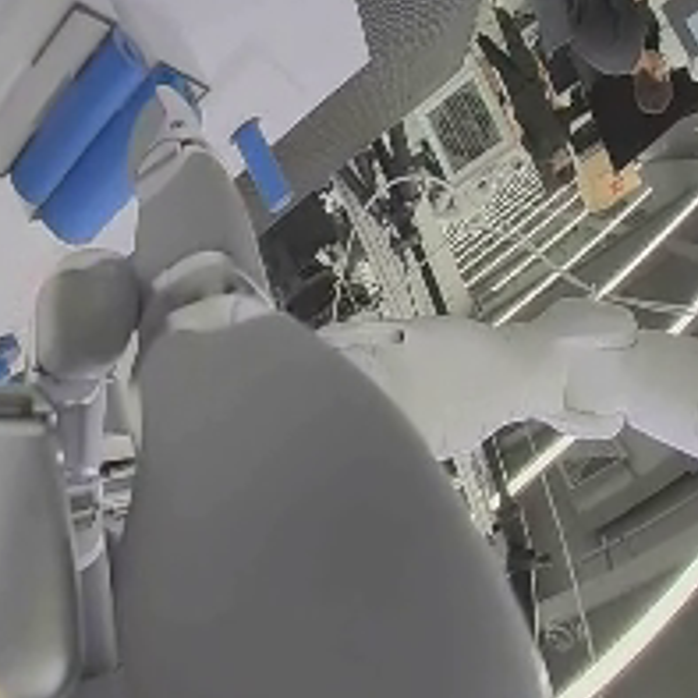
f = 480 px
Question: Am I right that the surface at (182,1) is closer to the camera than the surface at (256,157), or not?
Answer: yes

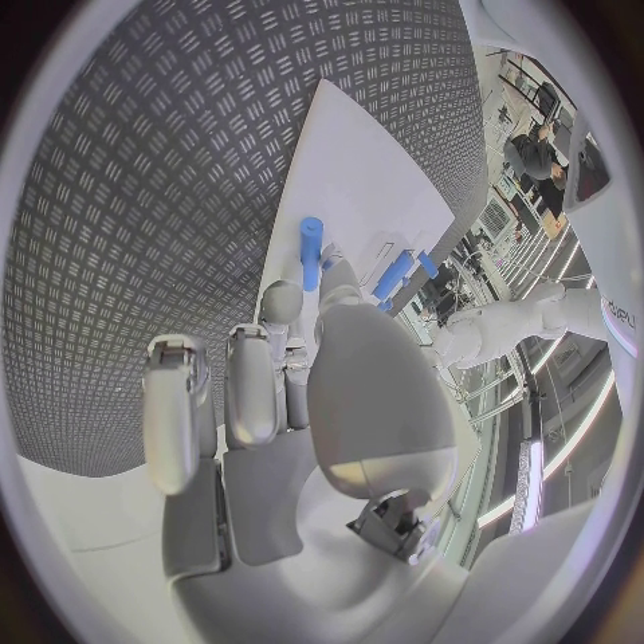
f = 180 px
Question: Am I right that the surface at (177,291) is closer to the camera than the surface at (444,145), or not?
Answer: yes

